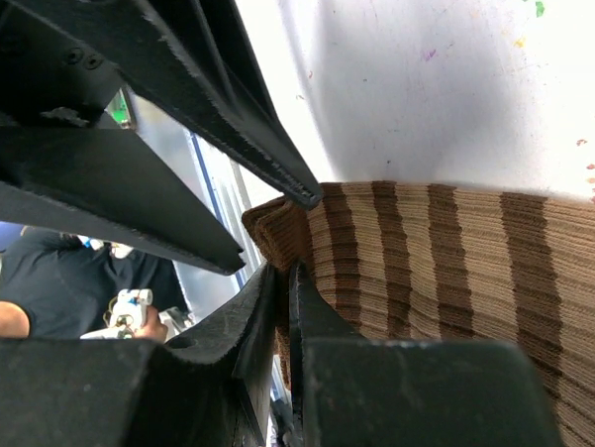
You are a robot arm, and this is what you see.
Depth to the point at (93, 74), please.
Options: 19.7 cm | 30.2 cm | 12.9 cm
12.9 cm

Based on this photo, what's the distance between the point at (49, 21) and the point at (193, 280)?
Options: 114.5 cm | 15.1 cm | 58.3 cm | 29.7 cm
58.3 cm

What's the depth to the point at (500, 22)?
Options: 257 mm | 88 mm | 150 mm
88 mm

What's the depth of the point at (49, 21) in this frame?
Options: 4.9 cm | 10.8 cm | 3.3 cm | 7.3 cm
7.3 cm

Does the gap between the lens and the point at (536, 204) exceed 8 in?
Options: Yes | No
No

